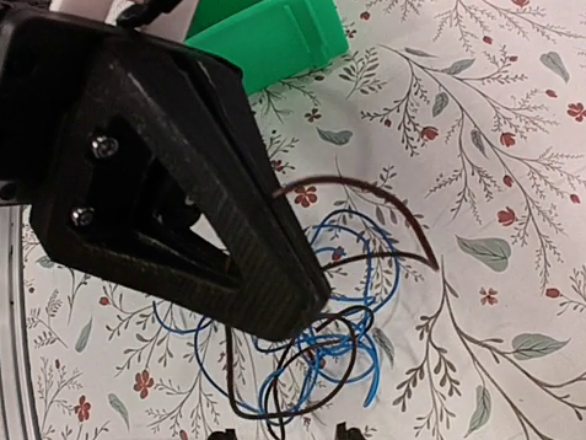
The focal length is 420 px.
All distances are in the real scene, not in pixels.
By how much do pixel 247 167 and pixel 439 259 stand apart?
0.543ft

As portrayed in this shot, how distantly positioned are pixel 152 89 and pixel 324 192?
0.194 metres

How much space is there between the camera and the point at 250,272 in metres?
0.088

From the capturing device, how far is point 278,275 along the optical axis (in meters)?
0.085

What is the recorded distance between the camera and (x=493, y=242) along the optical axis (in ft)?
0.728

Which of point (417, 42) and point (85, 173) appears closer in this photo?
point (85, 173)

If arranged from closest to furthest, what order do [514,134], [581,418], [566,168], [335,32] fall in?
[581,418]
[566,168]
[514,134]
[335,32]

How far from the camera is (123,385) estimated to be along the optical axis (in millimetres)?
261

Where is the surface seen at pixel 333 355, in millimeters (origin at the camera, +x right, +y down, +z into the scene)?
(23, 76, 226)

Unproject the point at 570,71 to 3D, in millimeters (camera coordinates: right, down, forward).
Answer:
(203, -109, 248)

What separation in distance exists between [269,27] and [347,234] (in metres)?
0.155

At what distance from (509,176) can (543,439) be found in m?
0.153

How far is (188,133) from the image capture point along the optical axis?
0.088 metres

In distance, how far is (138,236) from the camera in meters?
0.113

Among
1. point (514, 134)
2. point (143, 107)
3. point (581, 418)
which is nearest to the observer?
point (143, 107)

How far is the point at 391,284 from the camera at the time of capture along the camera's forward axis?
23.3 centimetres

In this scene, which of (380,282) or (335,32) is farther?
(335,32)

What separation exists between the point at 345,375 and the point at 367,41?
10.10 inches

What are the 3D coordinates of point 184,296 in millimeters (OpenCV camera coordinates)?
(-26, 18, 96)

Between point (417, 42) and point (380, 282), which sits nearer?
point (380, 282)

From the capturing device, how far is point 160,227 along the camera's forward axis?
122mm

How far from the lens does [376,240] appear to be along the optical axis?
247 mm
